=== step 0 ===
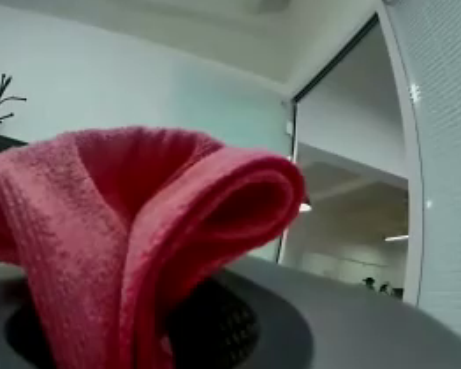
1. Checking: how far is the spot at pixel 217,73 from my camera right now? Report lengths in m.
1.83
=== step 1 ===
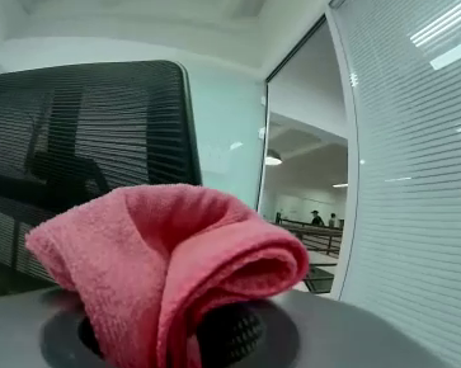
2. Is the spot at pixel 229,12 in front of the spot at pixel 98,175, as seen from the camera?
no
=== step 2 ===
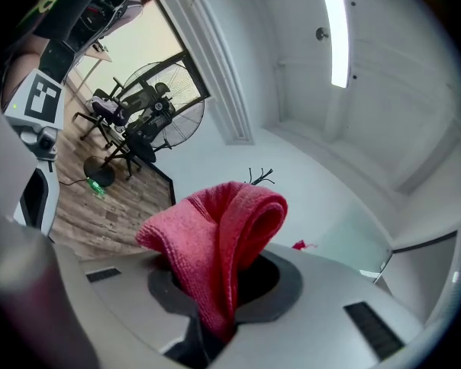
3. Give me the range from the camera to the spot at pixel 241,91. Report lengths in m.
1.42
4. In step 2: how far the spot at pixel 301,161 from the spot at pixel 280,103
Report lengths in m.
1.56
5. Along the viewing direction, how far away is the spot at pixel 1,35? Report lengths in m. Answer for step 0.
1.30
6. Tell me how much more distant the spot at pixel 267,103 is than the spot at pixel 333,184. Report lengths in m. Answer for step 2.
0.82
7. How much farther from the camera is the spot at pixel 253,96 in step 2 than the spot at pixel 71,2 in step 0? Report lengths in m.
0.28
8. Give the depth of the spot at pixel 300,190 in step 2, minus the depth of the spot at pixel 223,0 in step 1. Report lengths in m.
-0.38
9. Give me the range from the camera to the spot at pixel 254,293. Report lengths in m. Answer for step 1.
0.08
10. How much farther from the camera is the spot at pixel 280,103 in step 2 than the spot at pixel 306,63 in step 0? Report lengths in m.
0.39
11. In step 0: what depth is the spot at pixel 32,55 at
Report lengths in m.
1.38
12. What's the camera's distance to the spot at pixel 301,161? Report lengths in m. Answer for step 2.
1.66
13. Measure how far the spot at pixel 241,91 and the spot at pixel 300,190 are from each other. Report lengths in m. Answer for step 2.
1.67
